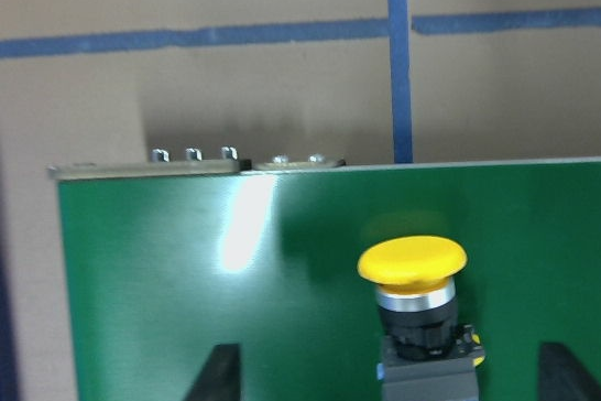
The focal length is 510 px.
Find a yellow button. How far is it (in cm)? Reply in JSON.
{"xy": [416, 263], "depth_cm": 19.1}
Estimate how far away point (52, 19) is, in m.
0.272
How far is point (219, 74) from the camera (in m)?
0.271
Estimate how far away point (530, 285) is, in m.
0.209
